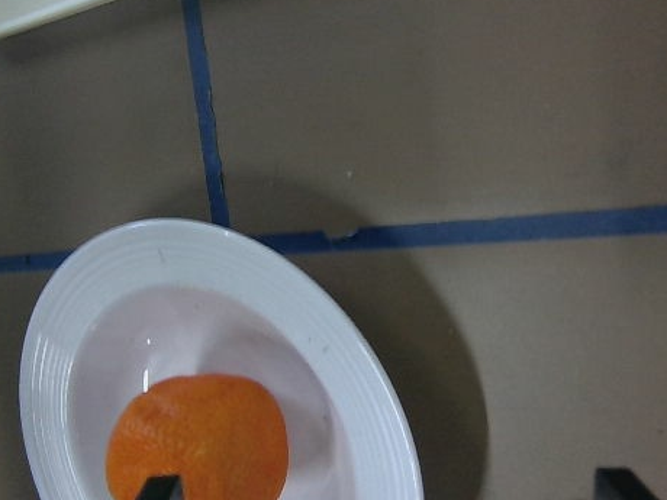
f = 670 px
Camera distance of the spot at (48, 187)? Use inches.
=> approx. 14.6 inches
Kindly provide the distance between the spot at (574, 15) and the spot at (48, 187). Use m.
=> approx. 0.280 meters
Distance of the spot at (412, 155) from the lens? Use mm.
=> approx. 272 millimeters
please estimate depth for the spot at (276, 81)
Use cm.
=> approx. 29.4 centimeters
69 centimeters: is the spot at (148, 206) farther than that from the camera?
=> no
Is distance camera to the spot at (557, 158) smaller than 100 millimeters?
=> no
